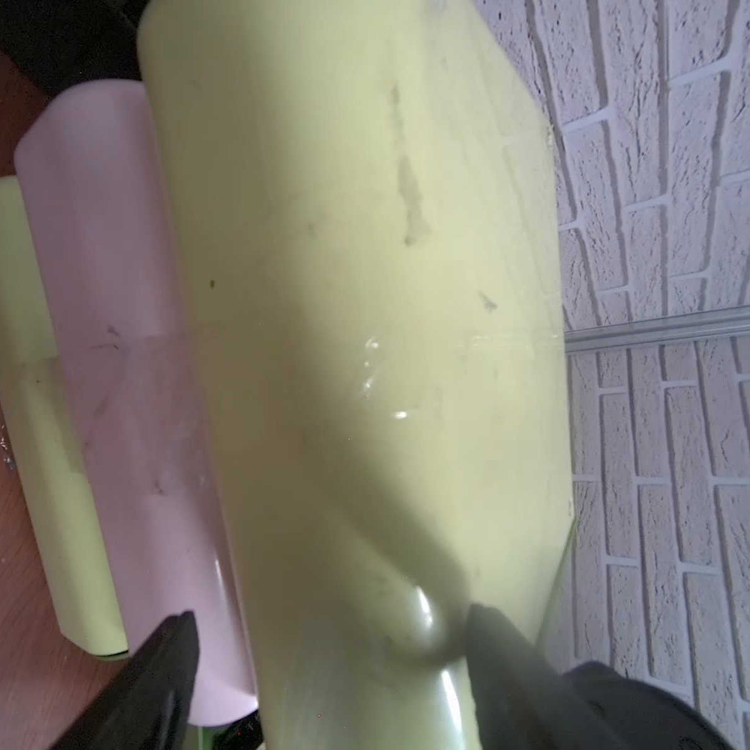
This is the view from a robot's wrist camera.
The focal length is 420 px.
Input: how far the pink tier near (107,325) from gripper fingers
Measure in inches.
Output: 3.9 inches away.
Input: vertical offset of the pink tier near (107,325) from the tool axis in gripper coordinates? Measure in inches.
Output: It's 1.8 inches up in the gripper's frame.
